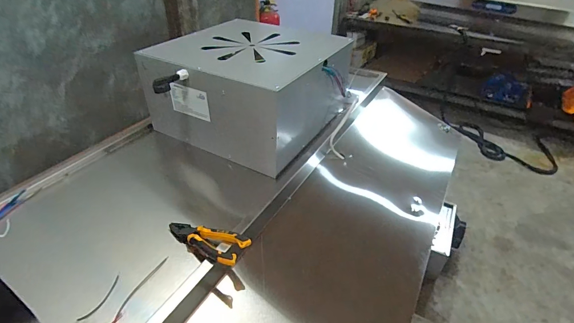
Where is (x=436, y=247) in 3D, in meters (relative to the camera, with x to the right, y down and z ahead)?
(0.740, 0.427, 1.575)

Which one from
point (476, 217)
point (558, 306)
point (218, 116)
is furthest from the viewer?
point (476, 217)

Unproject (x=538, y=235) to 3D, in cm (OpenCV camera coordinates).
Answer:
(151.5, 44.5, 191.8)

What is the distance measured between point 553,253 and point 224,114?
2.102 metres

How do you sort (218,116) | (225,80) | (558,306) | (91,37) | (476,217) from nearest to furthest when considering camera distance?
(225,80), (218,116), (91,37), (558,306), (476,217)

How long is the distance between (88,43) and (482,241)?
2.218 meters

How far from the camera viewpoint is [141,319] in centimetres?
46.7

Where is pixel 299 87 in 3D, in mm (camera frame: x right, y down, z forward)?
(28, -162, 698)

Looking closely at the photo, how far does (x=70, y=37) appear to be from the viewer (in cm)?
111.3

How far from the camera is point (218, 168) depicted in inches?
31.84

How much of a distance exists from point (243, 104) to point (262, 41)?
0.263 m

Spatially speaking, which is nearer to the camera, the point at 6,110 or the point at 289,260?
the point at 289,260

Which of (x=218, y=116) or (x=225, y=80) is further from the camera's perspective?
(x=218, y=116)

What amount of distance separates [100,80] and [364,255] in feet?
3.886

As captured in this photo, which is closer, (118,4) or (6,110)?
(6,110)

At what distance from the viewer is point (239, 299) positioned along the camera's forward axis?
58.7 centimetres

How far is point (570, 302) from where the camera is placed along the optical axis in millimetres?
1571

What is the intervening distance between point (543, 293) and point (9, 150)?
2397mm

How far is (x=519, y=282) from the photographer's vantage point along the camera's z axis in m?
1.663

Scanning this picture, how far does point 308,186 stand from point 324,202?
0.052 m

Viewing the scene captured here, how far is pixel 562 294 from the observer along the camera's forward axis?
1602mm

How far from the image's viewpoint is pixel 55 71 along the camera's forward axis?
1099 millimetres

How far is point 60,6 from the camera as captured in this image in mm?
1050
